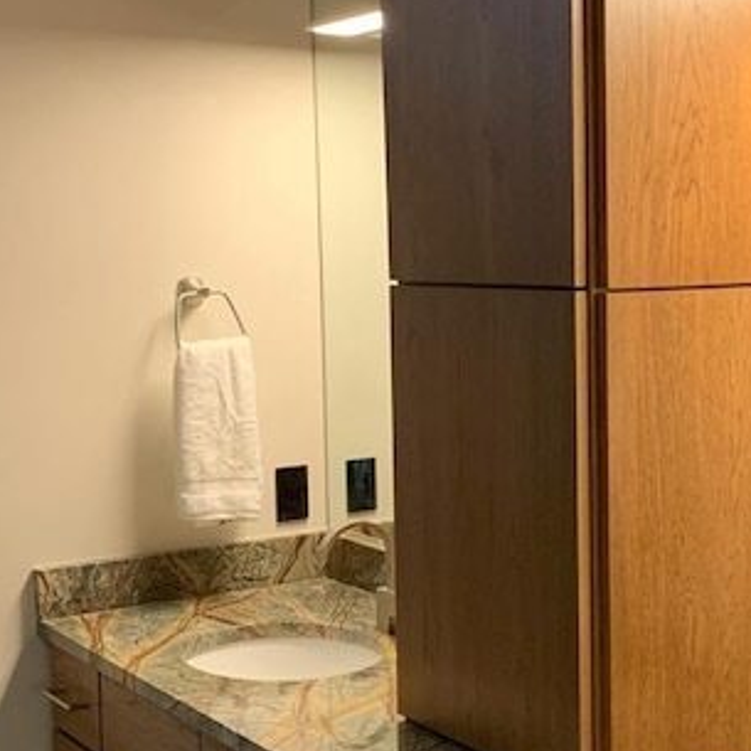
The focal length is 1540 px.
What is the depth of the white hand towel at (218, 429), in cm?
297.5
